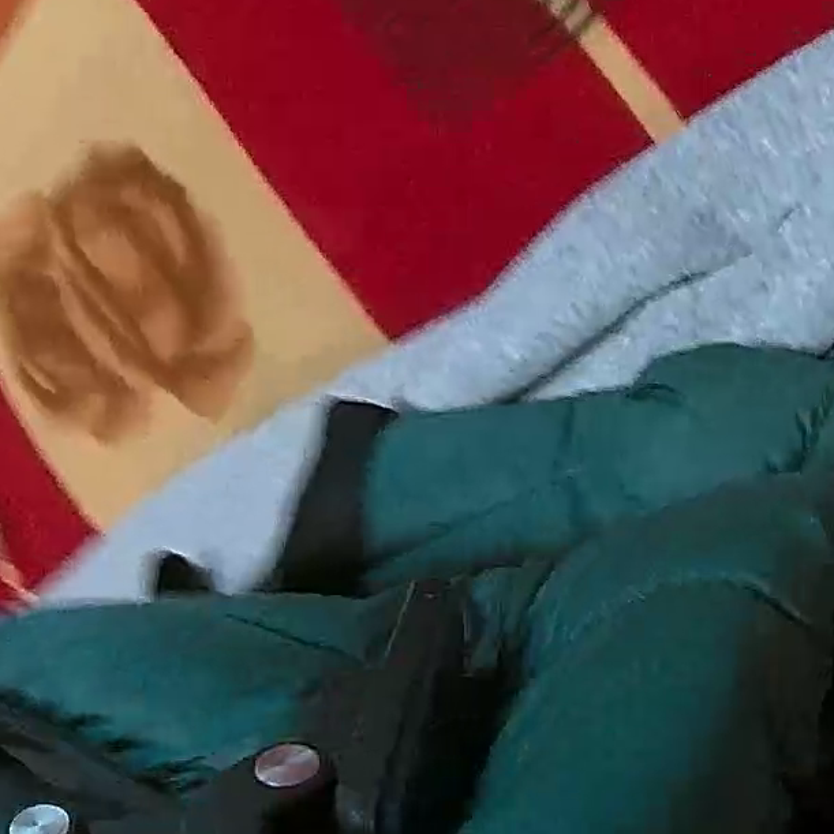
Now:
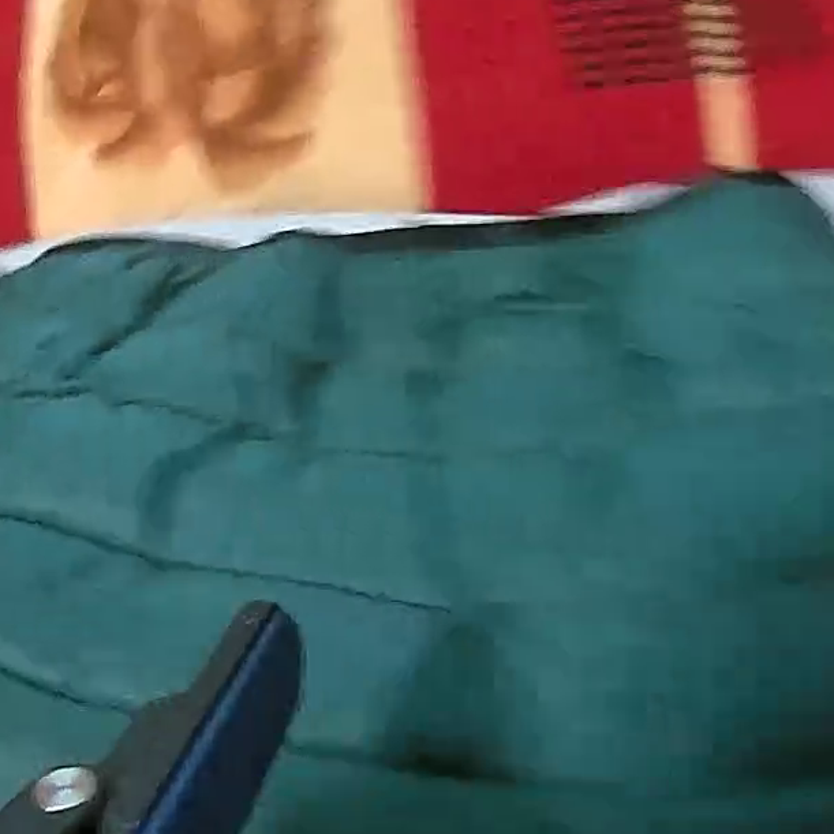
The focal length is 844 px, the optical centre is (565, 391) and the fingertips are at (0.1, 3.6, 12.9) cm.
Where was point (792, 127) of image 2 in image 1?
[694, 42]
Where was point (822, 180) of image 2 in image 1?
[763, 82]
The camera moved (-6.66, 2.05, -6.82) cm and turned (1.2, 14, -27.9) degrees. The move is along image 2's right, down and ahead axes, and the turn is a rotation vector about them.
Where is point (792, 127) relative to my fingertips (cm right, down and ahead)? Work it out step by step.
Match in image 1: (694, 42)
Lens distortion: noticeable, but triangulation still works here
Without the rotation = (694, 42) rotated by (-1.2, -14, 27.9) degrees = (633, 121)
Shift in x = 633 - 792 = -159 px
Pixels from centre = 633 - 565 = 68 px
Depth = (focal length * move right - pixels from centre * move ahead) / shift = (844 * (-6.66) - 68 * (-6.82)) / (-159) = (-5621.04 - (-463.76)) / (-159) = -5157.28 / (-159) = 32.4 cm
Right of the camera ≈ 9.3 cm
Down from the camera ≈ -10.8 cm
From the fingertips = (right, down, depth) - fingertips = (9.3, -10.8, 32.4) - (0.1, 3.6, 12.9) = (9.2, -14.4, 19.5) cm
Would the fingertips close on that exact spot? no
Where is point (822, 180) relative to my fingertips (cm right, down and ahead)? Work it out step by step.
Match in image 1: (763, 82)
Lens distortion: noticeable, but triangulation still works here
Without the rotation = (763, 82) rotated by (-1.2, -14, 27.9) degrees = (671, 188)
Shift in x = 671 - 822 = -151 px
Pixels from centre = 671 - 565 = 106 px
Depth = (focal length * move right - pixels from centre * move ahead) / shift = (844 * (-6.66) - 106 * (-6.82)) / (-151) = (-5621.04 - (-722.92)) / (-151) = -4898.12 / (-151) = 32.4 cm
Right of the camera ≈ 10.5 cm
Down from the camera ≈ -8.6 cm
From the fingertips = (right, down, depth) - fingertips = (10.5, -8.6, 32.4) - (0.1, 3.6, 12.9) = (10.4, -12.2, 19.5) cm
Would the fingertips close on that exact spot? no
